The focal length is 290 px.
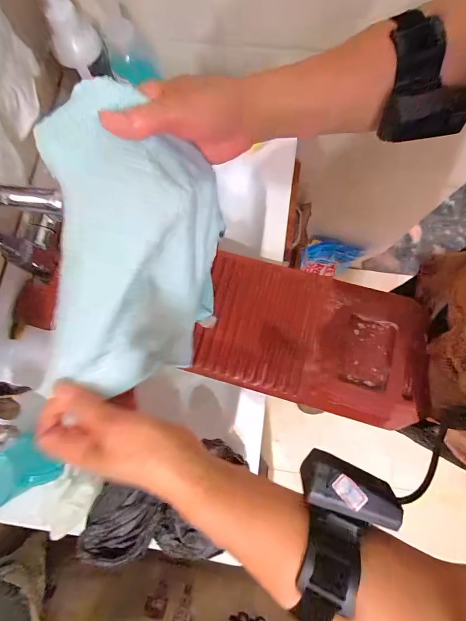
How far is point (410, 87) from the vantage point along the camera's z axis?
246 millimetres

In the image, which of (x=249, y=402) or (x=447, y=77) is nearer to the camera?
(x=447, y=77)

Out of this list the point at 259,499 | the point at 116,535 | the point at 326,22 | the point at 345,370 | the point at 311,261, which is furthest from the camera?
the point at 311,261

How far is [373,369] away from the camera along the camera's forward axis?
0.449m

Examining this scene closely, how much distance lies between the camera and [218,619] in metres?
0.447

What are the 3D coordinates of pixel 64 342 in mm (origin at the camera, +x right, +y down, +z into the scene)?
(-135, 26, 233)

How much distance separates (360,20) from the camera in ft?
1.652

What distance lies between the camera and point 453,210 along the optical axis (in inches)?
56.47

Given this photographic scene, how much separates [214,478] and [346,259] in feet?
3.686

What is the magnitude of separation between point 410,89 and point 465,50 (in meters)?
0.044

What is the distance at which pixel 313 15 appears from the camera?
49.7 cm

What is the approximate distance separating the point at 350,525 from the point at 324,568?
0.033 metres

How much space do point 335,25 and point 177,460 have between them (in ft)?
2.358

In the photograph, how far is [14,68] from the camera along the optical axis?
0.339 m

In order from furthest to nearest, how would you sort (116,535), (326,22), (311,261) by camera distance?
(311,261), (326,22), (116,535)

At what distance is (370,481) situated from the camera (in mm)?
221

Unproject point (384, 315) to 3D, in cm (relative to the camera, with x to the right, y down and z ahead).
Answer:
(24.1, 0.8, 46.1)

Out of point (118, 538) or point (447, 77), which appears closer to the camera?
point (447, 77)

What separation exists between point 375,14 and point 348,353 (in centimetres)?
57.9

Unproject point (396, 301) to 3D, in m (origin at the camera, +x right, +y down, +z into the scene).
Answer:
(0.258, -0.014, 0.461)

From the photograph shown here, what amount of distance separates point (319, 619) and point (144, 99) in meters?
0.393

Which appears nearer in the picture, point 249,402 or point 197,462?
point 197,462

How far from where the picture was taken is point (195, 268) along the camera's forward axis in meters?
0.340
